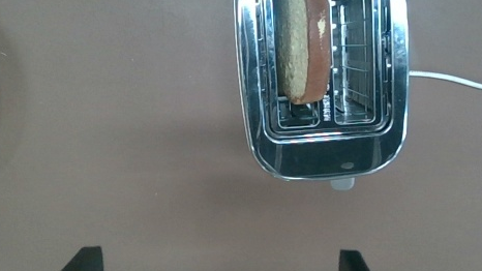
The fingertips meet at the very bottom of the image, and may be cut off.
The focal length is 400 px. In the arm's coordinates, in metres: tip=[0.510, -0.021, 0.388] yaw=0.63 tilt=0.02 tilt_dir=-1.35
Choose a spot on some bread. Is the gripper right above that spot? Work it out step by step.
Bread: at (303, 7)
Where the gripper would land: (243, 117)
Error right in the picture ~ 0.054 m
Error up in the picture ~ 0.120 m
Picture right, in the arm's axes = (cos(yaw), sin(yaw)) = (cos(0.63), sin(0.63)) = (0.808, 0.589)
Picture up, in the arm's axes = (-sin(yaw), cos(yaw)) = (-0.589, 0.808)
Move = error right * picture right + error up * picture up = 0.054 * (0.808, 0.589) + 0.120 * (-0.589, 0.808) = (-0.027, 0.129) m
Goal = tip + move = (0.510, -0.021) + (-0.027, 0.129) = (0.483, 0.108) m
Distance to move = sqrt((-0.027)**2 + 0.129**2) = 0.132 m
Lined up (within 0.02 m)? 0.132 >= 0.02, so no
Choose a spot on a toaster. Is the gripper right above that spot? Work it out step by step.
Toaster: at (339, 138)
Where the gripper would land: (243, 117)
Error right in the picture ~ 0.092 m
Error up in the picture ~ 0.007 m, ignoring height (the point only appears below the landing spot because of the viewpoint)
Picture right, in the arm's axes = (cos(yaw), sin(yaw)) = (cos(0.63), sin(0.63)) = (0.808, 0.589)
Picture up, in the arm's axes = (-sin(yaw), cos(yaw)) = (-0.589, 0.808)
Move = error right * picture right + error up * picture up = 0.092 * (0.808, 0.589) + 0.007 * (-0.589, 0.808) = (0.070, 0.060) m
Goal = tip + move = (0.510, -0.021) + (0.070, 0.060) = (0.580, 0.039) m
Distance to move = sqrt(0.070**2 + 0.060**2) = 0.092 m
Lined up (within 0.02 m)? 0.092 >= 0.02, so no
